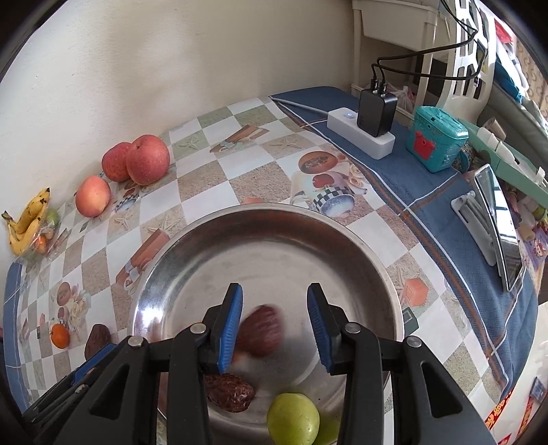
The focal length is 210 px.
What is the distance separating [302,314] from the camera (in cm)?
17.5

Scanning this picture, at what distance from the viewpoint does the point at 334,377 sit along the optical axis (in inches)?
5.57

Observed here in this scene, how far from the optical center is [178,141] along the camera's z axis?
1.130ft

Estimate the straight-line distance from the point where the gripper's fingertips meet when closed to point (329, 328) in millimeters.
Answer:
57

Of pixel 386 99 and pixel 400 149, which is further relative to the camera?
pixel 400 149

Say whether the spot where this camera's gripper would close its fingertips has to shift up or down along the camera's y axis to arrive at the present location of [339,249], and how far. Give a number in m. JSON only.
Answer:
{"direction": "up", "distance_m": 0.024}

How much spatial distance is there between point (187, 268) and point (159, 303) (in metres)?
0.047

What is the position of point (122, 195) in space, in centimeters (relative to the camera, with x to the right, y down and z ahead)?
(-26.2, -6.9, 29.3)

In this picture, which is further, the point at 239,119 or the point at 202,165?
the point at 239,119

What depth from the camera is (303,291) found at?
18.5cm

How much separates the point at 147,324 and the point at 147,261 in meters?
0.083

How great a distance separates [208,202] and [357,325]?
21.2 cm

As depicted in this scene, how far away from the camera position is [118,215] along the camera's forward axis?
260 millimetres

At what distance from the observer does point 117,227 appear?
0.803 feet

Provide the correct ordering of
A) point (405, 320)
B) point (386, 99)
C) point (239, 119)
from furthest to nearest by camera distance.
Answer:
point (239, 119)
point (386, 99)
point (405, 320)

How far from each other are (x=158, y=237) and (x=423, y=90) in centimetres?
53.0

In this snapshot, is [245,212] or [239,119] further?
[239,119]

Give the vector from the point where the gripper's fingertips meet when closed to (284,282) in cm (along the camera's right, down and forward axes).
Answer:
(1.0, 0.7, 6.2)

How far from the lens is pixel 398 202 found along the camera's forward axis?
0.216 meters

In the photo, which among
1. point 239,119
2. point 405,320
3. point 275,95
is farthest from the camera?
point 275,95

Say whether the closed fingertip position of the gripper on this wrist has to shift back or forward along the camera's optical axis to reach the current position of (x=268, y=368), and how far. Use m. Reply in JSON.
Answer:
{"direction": "forward", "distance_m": 0.024}

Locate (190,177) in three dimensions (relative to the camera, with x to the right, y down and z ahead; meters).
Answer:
(-0.116, -0.082, 0.274)

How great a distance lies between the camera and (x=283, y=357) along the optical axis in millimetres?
157

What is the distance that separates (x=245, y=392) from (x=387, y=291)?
13.3 centimetres

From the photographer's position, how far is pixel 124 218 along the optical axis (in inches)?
9.95

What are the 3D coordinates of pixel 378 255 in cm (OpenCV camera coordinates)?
(10.7, 2.0, 19.3)

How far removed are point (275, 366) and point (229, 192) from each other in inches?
7.63
